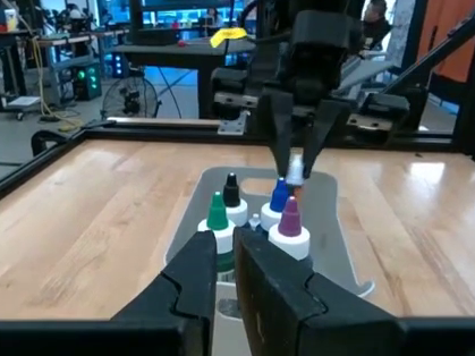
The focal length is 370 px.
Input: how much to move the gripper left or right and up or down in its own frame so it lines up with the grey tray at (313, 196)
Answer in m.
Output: 0.120 m right, 0.096 m down
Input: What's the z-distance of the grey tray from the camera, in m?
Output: 0.378 m
